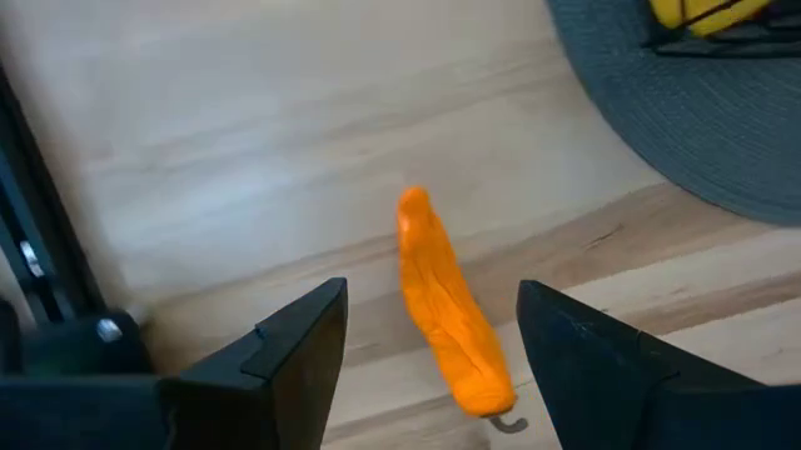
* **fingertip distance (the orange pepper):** 9.2cm
